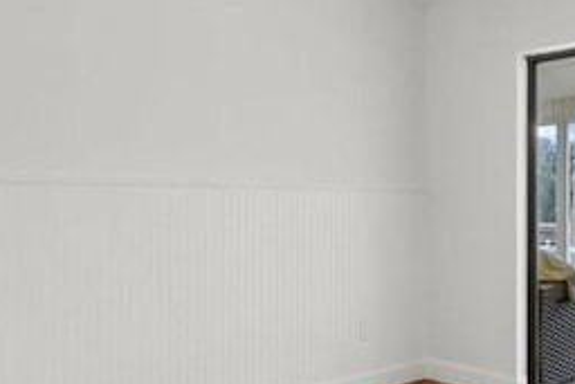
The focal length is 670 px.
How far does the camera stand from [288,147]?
12.6 ft

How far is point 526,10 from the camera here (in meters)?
4.09

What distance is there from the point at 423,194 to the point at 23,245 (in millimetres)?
2747

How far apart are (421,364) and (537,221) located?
1.24 meters

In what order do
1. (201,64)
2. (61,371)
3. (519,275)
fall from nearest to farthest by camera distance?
(61,371), (201,64), (519,275)

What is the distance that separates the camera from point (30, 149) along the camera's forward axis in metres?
2.88

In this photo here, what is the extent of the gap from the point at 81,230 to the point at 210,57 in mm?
1138

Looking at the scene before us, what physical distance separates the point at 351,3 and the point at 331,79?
20.7 inches

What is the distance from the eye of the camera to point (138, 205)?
10.5 feet

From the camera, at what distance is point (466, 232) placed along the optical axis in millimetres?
4383

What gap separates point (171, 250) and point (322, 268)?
107 centimetres

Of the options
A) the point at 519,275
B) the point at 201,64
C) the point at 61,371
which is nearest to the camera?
the point at 61,371

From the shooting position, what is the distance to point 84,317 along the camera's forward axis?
9.81 ft

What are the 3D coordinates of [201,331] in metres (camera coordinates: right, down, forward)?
(-0.45, 0.72, 3.40)

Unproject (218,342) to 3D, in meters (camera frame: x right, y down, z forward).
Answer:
(-0.36, 0.80, 3.47)

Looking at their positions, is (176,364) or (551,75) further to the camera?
(551,75)

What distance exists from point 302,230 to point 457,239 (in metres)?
1.18

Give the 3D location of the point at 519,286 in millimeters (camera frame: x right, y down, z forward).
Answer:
(1433, 590, 4105)

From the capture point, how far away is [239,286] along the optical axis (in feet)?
11.7

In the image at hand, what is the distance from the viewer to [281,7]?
3.85 meters

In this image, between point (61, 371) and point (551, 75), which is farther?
point (551, 75)

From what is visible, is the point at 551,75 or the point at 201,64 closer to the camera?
the point at 201,64

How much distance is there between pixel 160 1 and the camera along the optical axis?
3.33 meters
